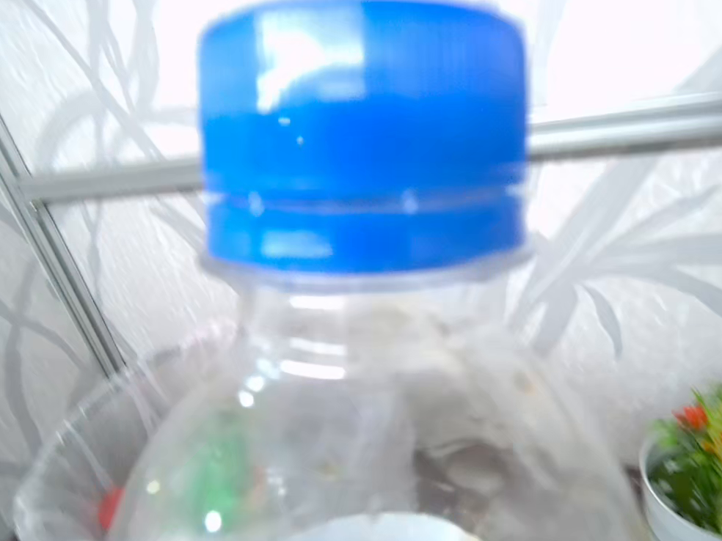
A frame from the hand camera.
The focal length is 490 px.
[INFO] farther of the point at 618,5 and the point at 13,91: The point at 13,91
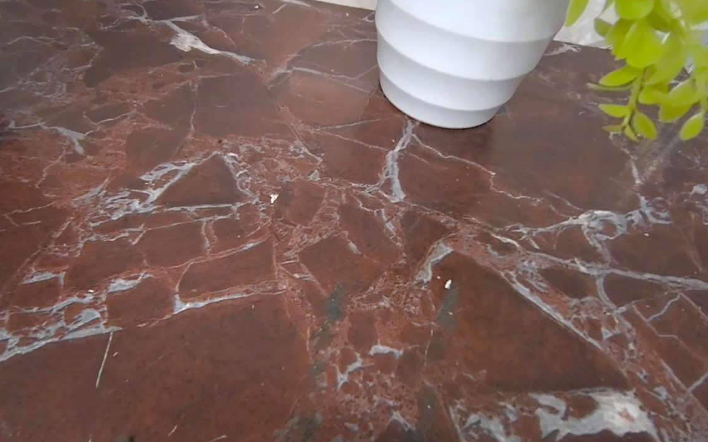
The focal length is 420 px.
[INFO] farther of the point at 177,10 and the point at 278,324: The point at 177,10
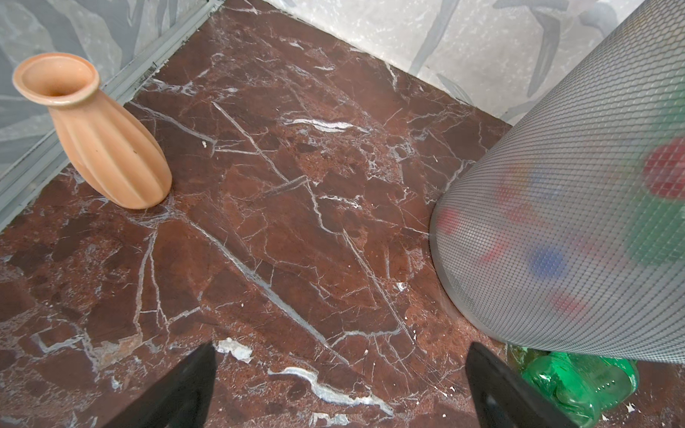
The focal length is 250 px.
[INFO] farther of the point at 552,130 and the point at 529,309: The point at 529,309
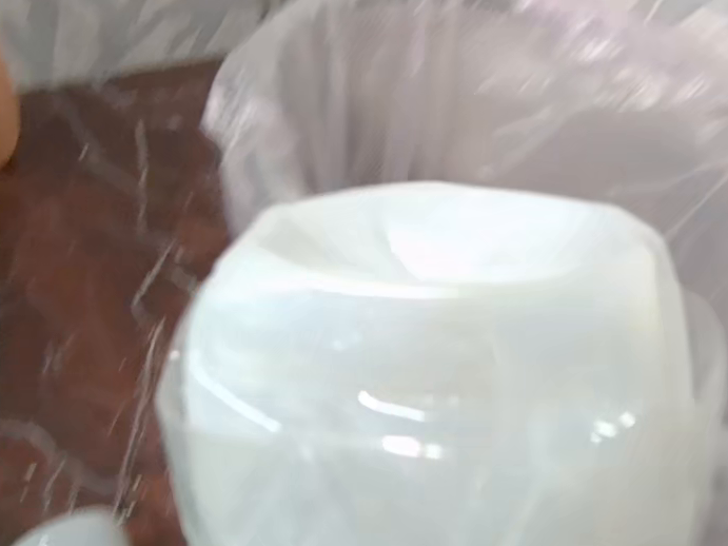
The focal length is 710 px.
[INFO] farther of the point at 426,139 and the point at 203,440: The point at 426,139
